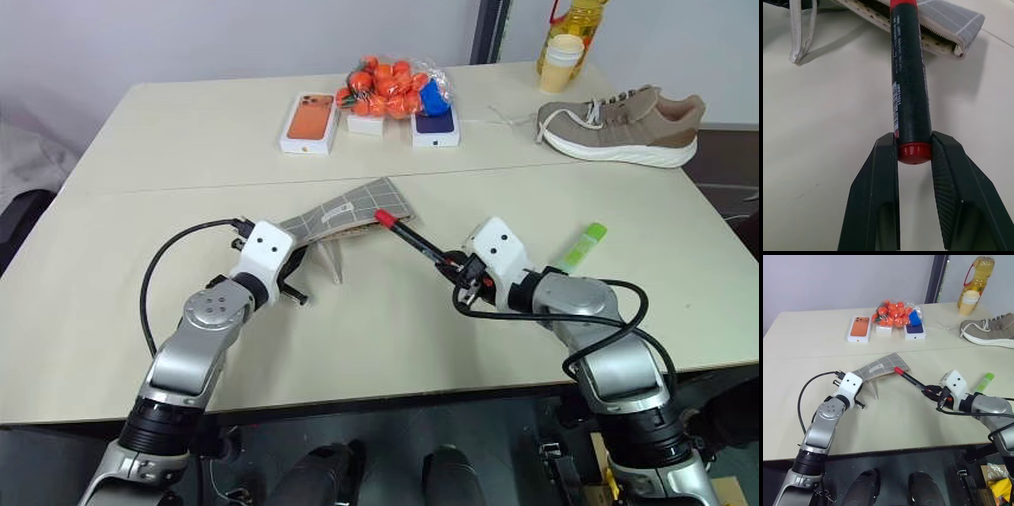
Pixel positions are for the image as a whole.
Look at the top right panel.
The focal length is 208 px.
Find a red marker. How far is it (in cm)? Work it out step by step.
Location: (909, 89)
Opposite edges: (892, 77), (925, 74)
Size in pixels = √((925 − 892)² + (77 − 74)²) = 33 px
Real size ≈ 1.7 cm
Distance = focal length × real size / size in pixels = 208 × 1.7 / 33 = 10.7 cm
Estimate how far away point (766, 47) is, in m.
0.196
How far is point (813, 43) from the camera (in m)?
0.207
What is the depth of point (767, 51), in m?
0.193
